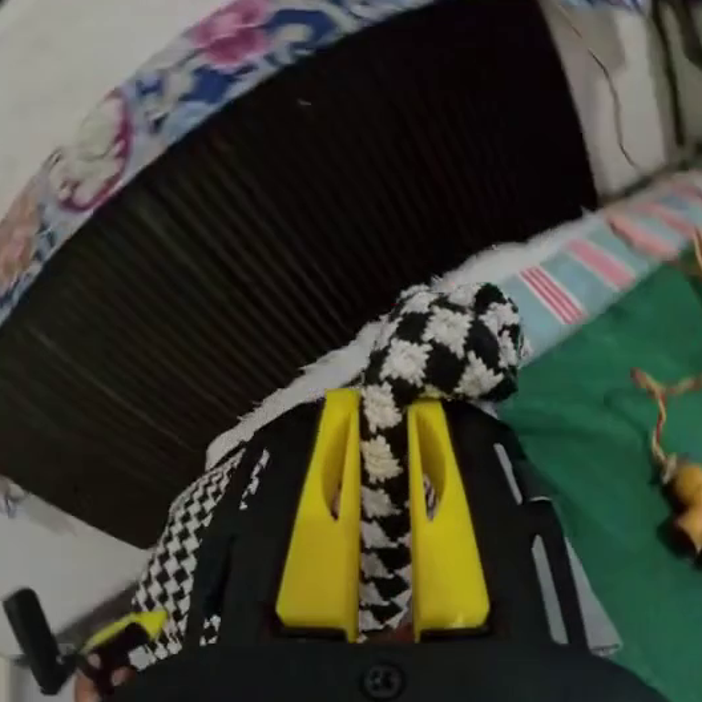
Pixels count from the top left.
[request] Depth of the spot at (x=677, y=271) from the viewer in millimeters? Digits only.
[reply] 383
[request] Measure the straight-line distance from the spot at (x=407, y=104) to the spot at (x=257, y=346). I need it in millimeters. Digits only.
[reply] 471
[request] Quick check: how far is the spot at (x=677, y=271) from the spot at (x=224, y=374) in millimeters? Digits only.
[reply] 759
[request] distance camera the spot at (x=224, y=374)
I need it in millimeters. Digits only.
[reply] 681
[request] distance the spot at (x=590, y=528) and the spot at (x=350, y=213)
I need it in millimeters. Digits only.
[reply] 536
